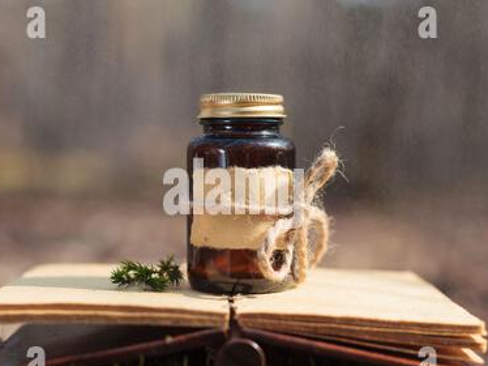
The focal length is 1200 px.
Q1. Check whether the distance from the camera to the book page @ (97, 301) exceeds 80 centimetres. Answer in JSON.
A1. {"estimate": false}

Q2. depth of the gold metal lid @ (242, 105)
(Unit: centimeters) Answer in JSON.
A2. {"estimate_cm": 61.6}

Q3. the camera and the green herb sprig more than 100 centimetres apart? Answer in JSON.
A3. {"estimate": false}

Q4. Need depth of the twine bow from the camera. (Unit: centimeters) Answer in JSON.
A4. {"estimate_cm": 63.5}

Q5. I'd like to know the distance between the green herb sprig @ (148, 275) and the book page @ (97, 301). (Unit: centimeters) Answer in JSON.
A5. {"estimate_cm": 6.0}

